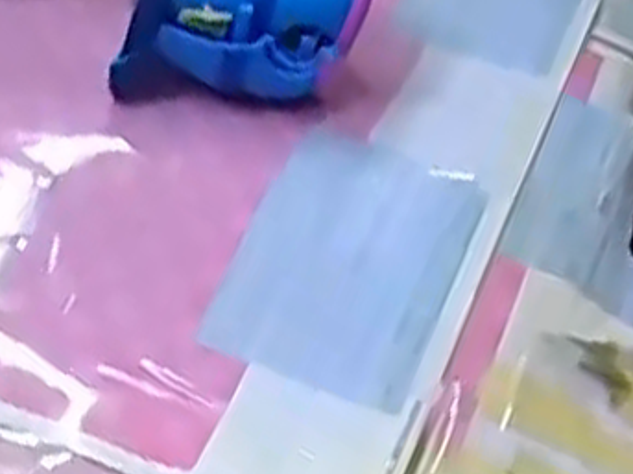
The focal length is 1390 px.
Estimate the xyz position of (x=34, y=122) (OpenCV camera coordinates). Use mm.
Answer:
(-99, -40, 483)

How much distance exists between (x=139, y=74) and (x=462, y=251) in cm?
13.1

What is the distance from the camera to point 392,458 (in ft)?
1.37

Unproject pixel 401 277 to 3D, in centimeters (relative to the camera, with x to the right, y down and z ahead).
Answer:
(2.7, 1.3, 45.3)

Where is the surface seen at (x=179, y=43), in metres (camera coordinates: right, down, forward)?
(-0.048, -0.069, 0.490)

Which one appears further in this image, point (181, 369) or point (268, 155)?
point (268, 155)

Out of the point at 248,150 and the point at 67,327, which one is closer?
the point at 67,327

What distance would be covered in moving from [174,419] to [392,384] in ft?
0.23

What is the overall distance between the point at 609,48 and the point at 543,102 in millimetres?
77

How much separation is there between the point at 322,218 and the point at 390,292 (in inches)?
1.36

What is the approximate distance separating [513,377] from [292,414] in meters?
0.07

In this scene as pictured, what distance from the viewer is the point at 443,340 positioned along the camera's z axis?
445 millimetres

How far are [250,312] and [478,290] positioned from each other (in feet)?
0.25

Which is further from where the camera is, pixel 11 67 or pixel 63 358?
pixel 11 67

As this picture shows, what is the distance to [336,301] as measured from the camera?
45.4cm

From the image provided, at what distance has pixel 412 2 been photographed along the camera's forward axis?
2.263 feet

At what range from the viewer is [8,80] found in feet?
1.64

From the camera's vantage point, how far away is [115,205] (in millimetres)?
457

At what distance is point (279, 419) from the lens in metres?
0.42

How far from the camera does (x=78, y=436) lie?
0.41 metres

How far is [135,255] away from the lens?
448mm
